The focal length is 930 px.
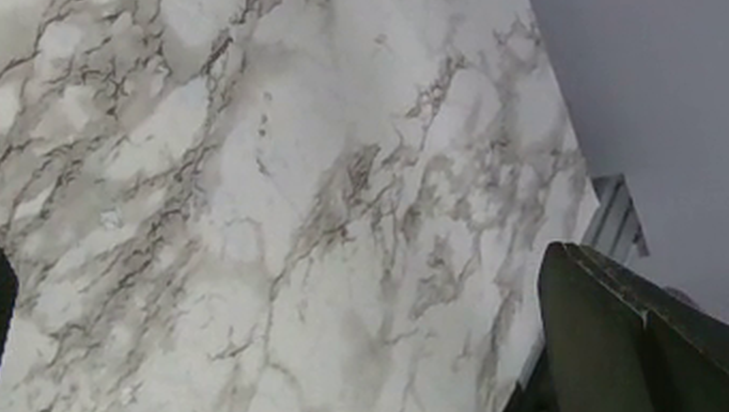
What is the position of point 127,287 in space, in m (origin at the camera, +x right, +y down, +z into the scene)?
(-0.094, 0.032, 0.363)

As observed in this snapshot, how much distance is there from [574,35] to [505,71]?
13.7cm

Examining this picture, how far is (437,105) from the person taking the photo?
601 mm

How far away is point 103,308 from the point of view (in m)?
0.352

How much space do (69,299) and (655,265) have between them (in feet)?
2.256

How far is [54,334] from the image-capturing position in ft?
1.089

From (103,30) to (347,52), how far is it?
180mm

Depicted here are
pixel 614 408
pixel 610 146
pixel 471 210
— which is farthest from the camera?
pixel 610 146

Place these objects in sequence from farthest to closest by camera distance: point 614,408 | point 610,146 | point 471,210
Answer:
1. point 610,146
2. point 471,210
3. point 614,408

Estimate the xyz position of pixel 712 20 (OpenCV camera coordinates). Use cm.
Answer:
(28.1, -15.1, 75.4)

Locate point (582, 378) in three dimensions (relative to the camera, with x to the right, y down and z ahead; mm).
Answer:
(30, 24, 131)

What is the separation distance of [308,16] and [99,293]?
0.209 m

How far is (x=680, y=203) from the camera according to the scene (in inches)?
33.82

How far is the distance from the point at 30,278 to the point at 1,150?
0.047 metres

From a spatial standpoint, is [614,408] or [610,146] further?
[610,146]

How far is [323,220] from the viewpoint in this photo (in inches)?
18.90

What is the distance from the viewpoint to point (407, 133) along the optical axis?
0.563 metres

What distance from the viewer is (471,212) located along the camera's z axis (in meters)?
0.624

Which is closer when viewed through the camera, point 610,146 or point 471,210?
point 471,210

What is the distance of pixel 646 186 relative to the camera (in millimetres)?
864

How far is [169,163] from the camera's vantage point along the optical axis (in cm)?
39.1

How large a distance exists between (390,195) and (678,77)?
372 millimetres
